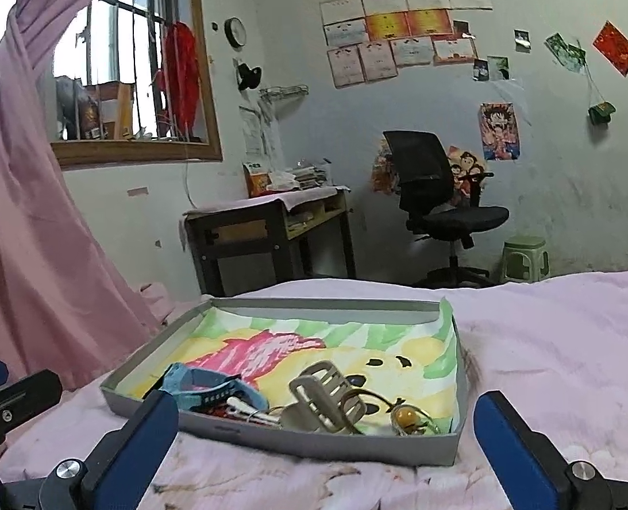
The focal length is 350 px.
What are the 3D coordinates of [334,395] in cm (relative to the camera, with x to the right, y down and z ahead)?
(1.5, 10.5, 25.0)

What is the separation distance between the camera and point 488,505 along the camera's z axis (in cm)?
16.0

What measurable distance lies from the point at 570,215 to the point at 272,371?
7.484 feet

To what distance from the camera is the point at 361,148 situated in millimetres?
2175

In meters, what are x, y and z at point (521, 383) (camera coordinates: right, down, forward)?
(0.201, 0.119, 0.280)

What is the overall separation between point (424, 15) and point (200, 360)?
94.72 inches

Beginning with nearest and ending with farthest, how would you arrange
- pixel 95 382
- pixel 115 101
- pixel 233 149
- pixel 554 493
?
1. pixel 554 493
2. pixel 95 382
3. pixel 115 101
4. pixel 233 149

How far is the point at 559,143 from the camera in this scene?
1.773 metres

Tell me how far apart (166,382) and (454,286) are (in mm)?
1813

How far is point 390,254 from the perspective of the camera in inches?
89.06

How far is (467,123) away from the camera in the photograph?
195.1cm

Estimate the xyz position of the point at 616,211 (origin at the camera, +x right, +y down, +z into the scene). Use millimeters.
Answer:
(2008, -362, 1708)

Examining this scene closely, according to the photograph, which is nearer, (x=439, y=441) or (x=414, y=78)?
(x=439, y=441)

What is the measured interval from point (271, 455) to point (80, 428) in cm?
20.4

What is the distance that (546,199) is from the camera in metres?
1.881

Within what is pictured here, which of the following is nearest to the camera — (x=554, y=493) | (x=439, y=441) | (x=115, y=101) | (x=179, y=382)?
(x=554, y=493)

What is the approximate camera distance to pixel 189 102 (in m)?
1.365

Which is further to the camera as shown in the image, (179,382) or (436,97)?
(436,97)

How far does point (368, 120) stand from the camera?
6.965ft

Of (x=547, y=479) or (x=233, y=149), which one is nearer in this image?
(x=547, y=479)

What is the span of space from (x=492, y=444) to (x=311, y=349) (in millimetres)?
340

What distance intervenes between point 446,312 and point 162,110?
132.7cm

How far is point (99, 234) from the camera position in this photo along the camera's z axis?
865mm
